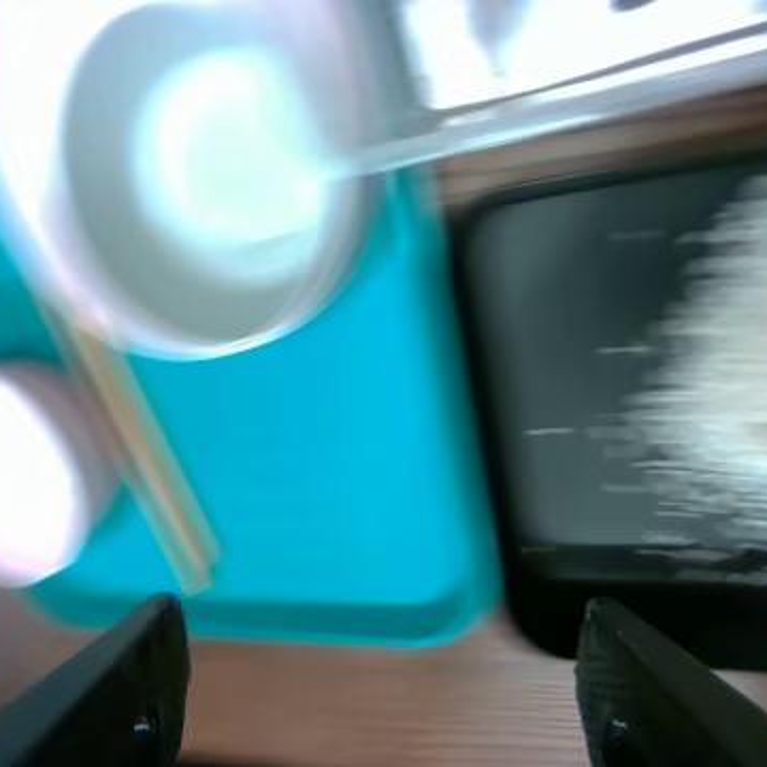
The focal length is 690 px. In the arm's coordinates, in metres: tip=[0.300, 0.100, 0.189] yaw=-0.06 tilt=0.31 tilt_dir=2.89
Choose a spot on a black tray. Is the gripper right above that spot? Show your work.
Black tray: at (572, 248)
Where the gripper would land: (532, 296)
Offset right in the image ≈ 0.013 m
Offset up in the image ≈ 0.020 m
Image right, in the arm's axes = (cos(yaw), sin(yaw)) = (cos(-0.06), sin(-0.06)) = (0.998, -0.060)
Image up, in the arm's axes = (-sin(yaw), cos(yaw)) = (0.060, 0.998)
Move = offset right × image right + offset up × image up = 0.013 × (0.998, -0.060) + 0.020 × (0.060, 0.998) = (0.014, 0.019) m
Goal = tip + move = (0.300, 0.100) + (0.014, 0.019) = (0.314, 0.119) m
Distance to move = √(0.014² + 0.019²) = 0.024 m
Lined up (within 0.02 m)? 0.024 ≥ 0.02, so no
